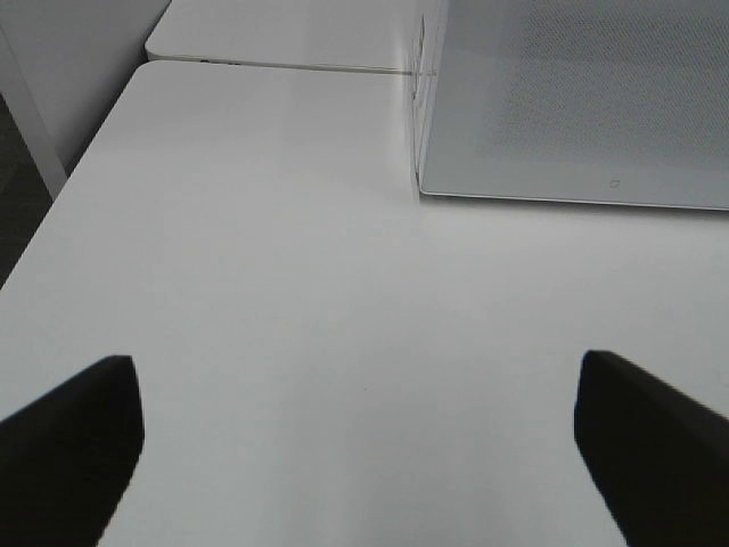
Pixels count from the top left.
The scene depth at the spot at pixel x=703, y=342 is 415 mm.
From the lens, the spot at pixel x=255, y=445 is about 360 mm away.
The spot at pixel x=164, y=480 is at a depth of 343 mm.
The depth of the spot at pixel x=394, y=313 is 431 mm.
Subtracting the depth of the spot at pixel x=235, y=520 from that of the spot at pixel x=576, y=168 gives 139 mm.
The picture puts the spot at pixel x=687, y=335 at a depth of 419 mm.
